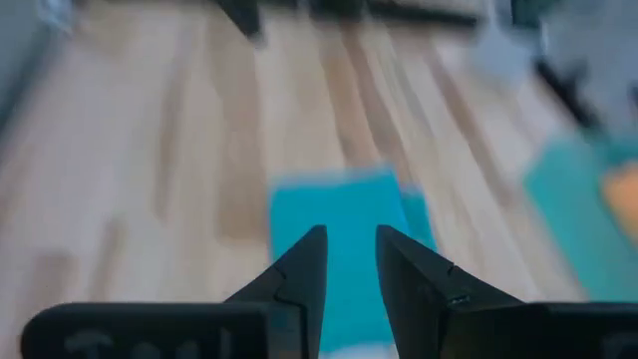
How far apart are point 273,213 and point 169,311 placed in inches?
10.71

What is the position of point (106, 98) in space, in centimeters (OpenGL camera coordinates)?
(-23.0, 8.9, -34.6)

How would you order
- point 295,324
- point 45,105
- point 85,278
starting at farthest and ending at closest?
1. point 45,105
2. point 85,278
3. point 295,324

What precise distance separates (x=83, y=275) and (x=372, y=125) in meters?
0.328

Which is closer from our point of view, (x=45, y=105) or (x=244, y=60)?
(x=45, y=105)

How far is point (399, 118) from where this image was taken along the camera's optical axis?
1.393 feet

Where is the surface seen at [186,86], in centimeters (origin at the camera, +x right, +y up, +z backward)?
(-15.6, 11.2, -38.0)

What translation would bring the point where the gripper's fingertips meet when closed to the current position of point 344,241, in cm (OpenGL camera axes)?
(1.3, -3.8, -19.2)

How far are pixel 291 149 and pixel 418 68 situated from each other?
0.274 m

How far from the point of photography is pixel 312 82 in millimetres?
432

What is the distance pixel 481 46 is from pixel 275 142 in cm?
39.3

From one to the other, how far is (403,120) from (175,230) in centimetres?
30.1

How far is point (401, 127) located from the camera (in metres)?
0.415

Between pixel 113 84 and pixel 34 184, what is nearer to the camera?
pixel 34 184

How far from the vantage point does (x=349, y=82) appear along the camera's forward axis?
44.7cm

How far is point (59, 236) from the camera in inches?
10.03

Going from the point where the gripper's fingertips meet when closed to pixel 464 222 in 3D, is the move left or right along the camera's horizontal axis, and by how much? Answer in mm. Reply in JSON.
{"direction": "right", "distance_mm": 145}

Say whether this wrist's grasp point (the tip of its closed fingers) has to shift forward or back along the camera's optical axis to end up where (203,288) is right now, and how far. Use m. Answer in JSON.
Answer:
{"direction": "forward", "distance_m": 0.146}

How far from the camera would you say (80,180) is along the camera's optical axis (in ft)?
0.936

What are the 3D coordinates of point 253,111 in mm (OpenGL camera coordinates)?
(-77, 82, -379)

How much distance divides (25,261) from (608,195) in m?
0.601

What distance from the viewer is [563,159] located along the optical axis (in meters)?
0.370

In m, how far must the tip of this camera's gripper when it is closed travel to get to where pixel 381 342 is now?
0.188

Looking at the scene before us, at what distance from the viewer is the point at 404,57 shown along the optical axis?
51.2 centimetres

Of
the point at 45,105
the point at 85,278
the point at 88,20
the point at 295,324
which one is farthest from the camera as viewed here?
the point at 88,20

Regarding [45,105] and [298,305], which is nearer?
[298,305]

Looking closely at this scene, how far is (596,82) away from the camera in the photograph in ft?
1.738
